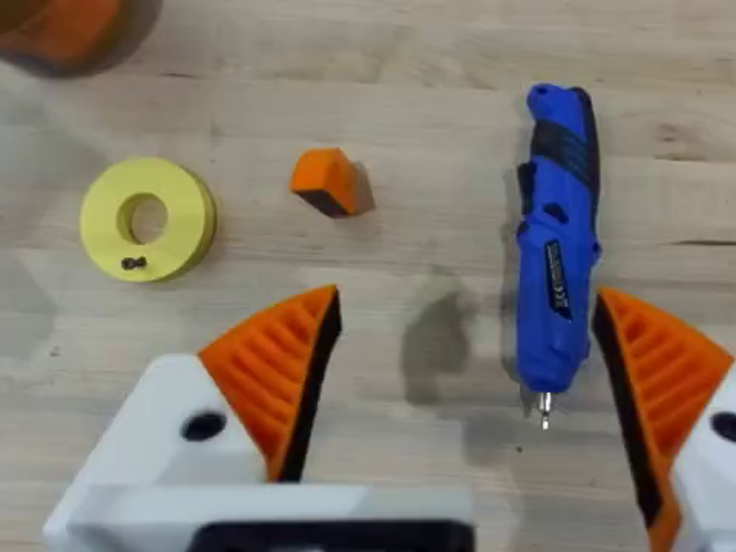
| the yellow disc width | 9.1 centimeters |
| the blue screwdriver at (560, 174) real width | 5.1 centimeters |
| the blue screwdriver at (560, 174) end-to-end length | 19.8 centimeters |
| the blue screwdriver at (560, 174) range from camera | 36.2 centimeters |
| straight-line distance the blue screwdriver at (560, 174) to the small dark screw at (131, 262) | 29.5 centimeters |
